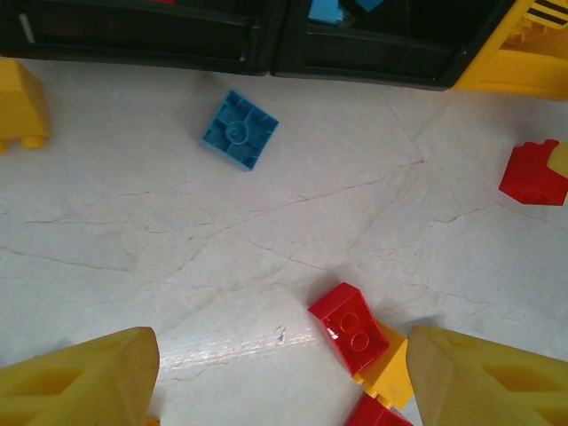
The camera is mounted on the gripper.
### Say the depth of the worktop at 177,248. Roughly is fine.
Around 20 cm

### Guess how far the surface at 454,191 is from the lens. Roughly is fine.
Around 27 cm

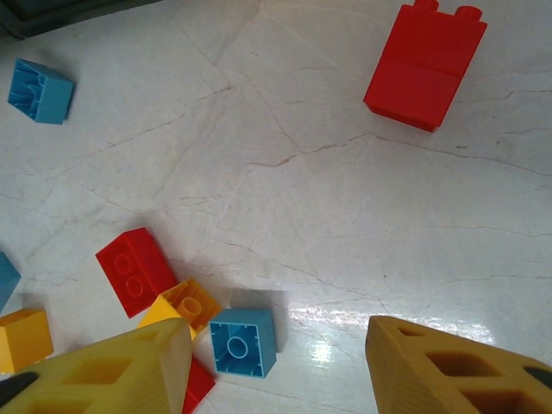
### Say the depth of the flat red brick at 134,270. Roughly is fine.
Around 21 cm

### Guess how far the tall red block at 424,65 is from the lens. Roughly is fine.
Around 13 cm

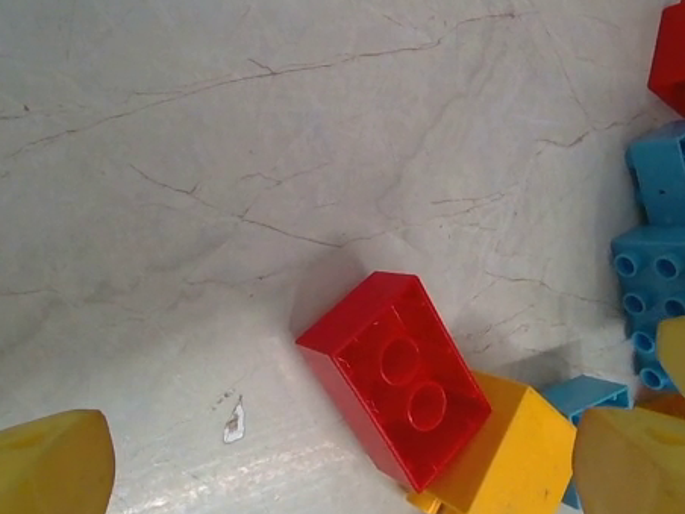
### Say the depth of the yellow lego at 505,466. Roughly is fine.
Around 16 cm

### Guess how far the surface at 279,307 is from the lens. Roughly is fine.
Around 16 cm

